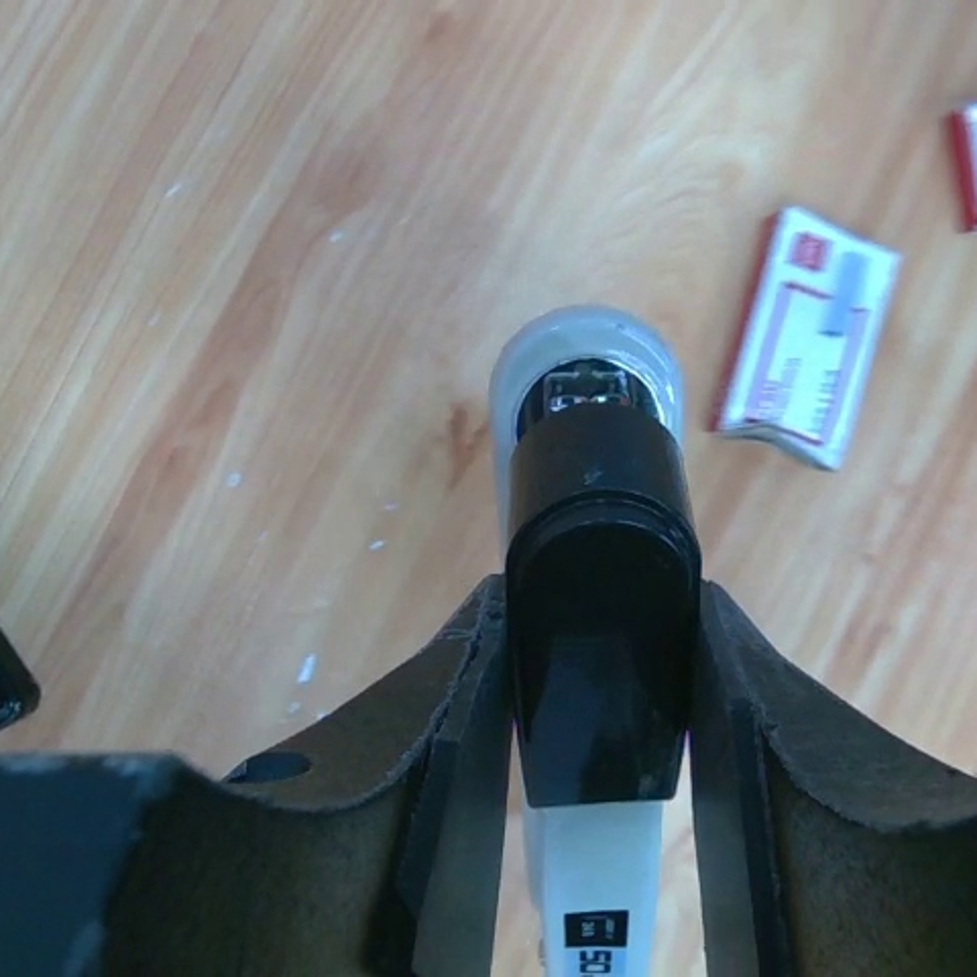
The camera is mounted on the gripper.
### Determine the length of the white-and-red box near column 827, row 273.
6.6 cm

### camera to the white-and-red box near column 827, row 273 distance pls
25.6 cm

